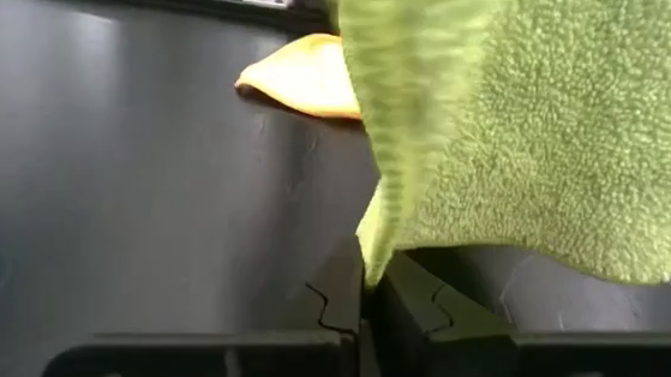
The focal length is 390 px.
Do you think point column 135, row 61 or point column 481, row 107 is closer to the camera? point column 481, row 107
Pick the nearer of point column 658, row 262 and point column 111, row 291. point column 658, row 262
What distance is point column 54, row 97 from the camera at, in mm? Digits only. 252
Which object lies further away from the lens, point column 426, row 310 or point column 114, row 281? point column 114, row 281
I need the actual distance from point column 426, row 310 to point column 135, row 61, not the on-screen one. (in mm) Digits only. 328
